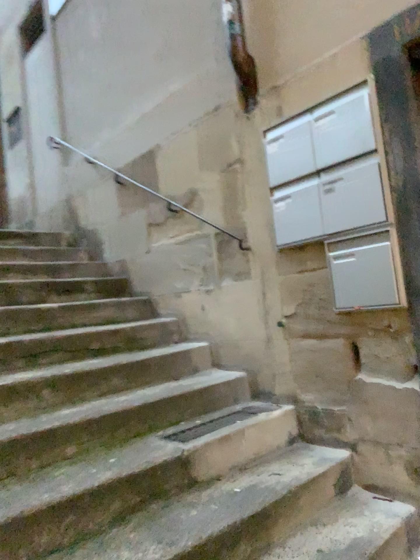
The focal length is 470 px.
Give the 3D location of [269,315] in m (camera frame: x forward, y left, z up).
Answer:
(2.47, -0.32, -0.22)

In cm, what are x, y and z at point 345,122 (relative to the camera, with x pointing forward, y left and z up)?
(204, -60, 66)

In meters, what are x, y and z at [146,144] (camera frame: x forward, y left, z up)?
(3.44, 0.46, 0.95)

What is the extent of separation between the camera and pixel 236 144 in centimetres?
268

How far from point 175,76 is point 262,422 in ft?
7.60

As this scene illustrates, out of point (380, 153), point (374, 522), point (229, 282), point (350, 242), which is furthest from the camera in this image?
point (229, 282)

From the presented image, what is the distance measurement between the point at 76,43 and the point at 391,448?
4.10 meters

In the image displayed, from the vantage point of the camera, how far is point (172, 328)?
294cm

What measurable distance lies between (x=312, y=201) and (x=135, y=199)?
67.0 inches

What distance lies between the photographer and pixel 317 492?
1.90 metres

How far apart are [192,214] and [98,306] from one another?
0.85 metres

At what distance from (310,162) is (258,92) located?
59 cm

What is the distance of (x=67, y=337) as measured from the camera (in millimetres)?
2602

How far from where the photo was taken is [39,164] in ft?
15.0

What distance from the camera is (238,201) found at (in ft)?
8.69

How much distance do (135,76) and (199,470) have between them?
2920 mm

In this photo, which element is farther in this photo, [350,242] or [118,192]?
[118,192]

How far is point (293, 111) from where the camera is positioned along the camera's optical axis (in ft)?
7.56

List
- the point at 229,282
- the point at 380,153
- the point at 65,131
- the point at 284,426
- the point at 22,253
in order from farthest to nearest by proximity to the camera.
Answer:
the point at 65,131, the point at 22,253, the point at 229,282, the point at 284,426, the point at 380,153

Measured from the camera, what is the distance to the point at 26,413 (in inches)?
75.0

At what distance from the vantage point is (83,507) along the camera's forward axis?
1.52 metres

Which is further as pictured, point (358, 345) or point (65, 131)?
point (65, 131)

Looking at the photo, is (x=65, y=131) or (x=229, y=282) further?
(x=65, y=131)
